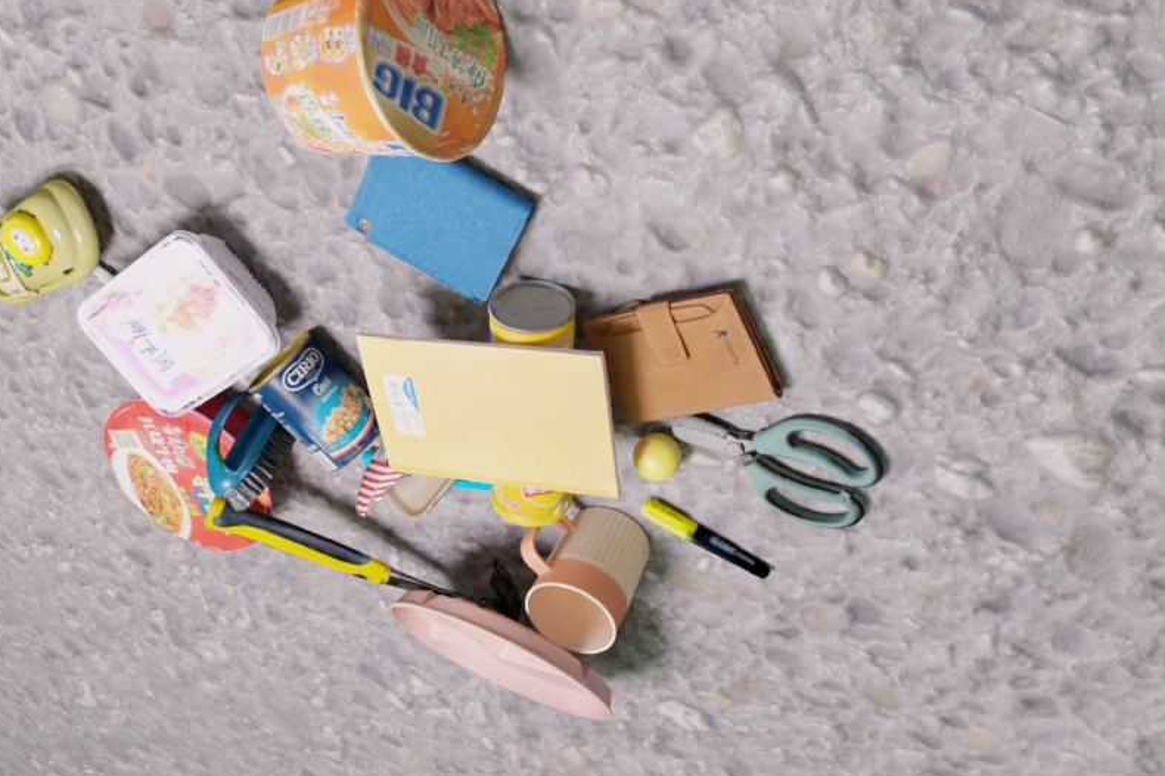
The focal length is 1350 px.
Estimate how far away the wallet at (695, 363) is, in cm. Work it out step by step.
Edges: (584, 325), (782, 393)
Physical size ≈ 16.3 cm
Size in pixels = sqrt((782 - 584)^2 + (393 - 325)^2) = 209 px
Distance = focal length * physical size / size in pixels = 1350 * 16.3 / 209 = 105.3 cm
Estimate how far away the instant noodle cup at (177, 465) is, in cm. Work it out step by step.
Edges: (220, 396), (220, 550)
Physical size ≈ 15.5 cm
Size in pixels = 550 - 396 = 154 px
Distance = focal length * physical size / size in pixels = 1350 * 15.5 / 154 = 135.9 cm
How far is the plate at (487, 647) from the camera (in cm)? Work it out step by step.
Edges: (403, 595), (611, 711)
Physical size ≈ 22.3 cm
Size in pixels = sqrt((611 - 403)^2 + (711 - 595)^2) = 238 px
Distance = focal length * physical size / size in pixels = 1350 * 22.3 / 238 = 126.5 cm
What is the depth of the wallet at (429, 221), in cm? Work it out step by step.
Edges: (364, 170), (513, 255)
Physical size ≈ 13.4 cm
Size in pixels = sqrt((513 - 364)^2 + (255 - 170)^2) = 172 px
Distance = focal length * physical size / size in pixels = 1350 * 13.4 / 172 = 105.2 cm
